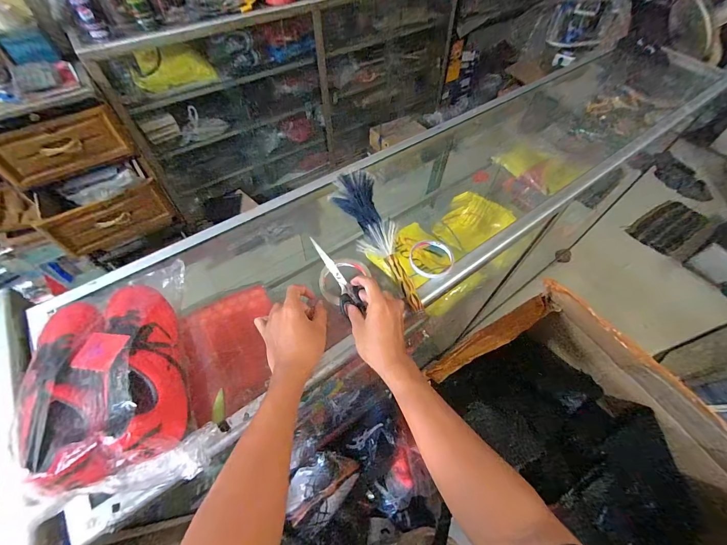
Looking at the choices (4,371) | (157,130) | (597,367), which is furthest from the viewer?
(157,130)

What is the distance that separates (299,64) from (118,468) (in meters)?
1.79

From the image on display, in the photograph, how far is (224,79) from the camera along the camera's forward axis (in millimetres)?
1467

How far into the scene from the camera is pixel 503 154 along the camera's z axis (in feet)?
3.52

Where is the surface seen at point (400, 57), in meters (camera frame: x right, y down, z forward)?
(0.238, -1.363, 1.967)

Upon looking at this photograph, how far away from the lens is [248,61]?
4.837 feet

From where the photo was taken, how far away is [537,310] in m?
0.87

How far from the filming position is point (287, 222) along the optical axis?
1.89m

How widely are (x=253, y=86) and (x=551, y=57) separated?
167.9 centimetres

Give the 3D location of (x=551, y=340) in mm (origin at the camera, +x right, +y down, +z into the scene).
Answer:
(607, 222, 999)

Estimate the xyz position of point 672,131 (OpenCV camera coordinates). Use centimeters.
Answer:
(145.3, -66.0, 145.7)

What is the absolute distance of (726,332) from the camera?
1.18 metres

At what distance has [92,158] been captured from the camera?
1173 mm

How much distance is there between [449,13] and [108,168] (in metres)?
2.04

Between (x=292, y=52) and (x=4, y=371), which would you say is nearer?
(x=4, y=371)

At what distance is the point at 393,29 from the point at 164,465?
2.22 metres

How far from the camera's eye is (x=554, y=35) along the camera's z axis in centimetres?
168.2

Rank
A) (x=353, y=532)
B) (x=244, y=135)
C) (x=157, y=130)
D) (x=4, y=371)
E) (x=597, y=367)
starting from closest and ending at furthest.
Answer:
(x=4, y=371) → (x=597, y=367) → (x=353, y=532) → (x=157, y=130) → (x=244, y=135)

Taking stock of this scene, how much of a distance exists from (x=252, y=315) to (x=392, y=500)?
87.0cm

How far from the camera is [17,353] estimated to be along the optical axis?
18.13 inches

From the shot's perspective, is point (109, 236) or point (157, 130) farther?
point (157, 130)

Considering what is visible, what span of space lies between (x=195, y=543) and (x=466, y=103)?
2905 millimetres

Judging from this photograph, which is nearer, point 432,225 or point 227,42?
point 432,225
